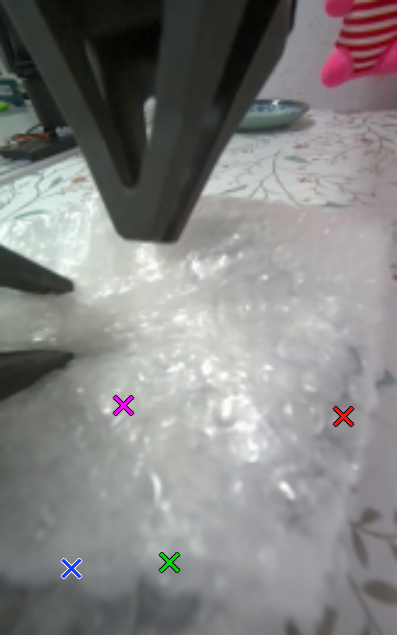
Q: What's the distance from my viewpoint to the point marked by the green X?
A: 6.2 cm.
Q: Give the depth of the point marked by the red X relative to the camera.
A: 8.3 cm.
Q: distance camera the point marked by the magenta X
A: 8.7 cm.
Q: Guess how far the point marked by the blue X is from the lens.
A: 6.2 cm.
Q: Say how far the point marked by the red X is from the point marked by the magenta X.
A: 7.0 cm.
